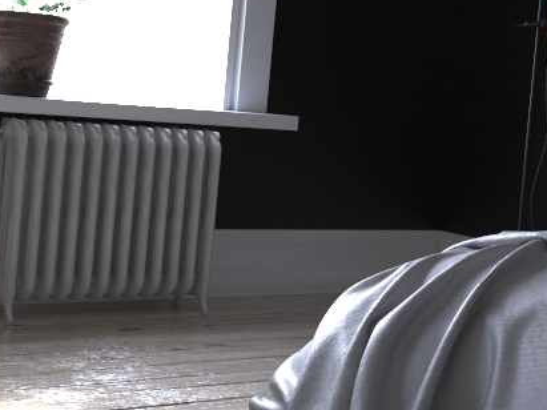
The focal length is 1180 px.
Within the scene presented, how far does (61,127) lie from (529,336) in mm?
2537

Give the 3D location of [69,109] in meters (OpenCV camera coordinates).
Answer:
(-0.85, -0.39, 4.86)

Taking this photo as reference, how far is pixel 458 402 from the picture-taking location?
278 cm

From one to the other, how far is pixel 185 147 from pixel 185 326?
0.77 metres

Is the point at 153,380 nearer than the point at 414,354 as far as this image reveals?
No

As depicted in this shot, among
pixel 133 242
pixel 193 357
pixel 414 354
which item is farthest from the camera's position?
pixel 133 242

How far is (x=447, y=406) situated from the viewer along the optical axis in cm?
279

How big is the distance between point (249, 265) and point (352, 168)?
31.9 inches

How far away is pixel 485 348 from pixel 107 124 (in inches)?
102

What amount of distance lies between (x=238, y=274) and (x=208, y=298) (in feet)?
0.74

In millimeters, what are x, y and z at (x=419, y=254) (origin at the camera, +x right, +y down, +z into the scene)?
(800, 270, 6626)

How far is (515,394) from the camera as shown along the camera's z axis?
267 centimetres

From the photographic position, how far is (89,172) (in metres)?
4.89

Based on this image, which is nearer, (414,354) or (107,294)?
(414,354)

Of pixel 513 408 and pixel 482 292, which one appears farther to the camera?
pixel 482 292

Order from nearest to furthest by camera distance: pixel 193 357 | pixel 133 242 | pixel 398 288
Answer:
pixel 398 288 → pixel 193 357 → pixel 133 242

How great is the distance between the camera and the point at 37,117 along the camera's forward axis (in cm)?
510

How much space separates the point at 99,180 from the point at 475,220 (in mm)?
2439

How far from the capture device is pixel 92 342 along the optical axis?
4546mm

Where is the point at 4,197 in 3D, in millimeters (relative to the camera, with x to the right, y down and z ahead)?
(-1095, -28, 4750)

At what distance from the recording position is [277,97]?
5902 mm

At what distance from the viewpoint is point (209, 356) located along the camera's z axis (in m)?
4.53

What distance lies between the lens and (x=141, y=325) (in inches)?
195
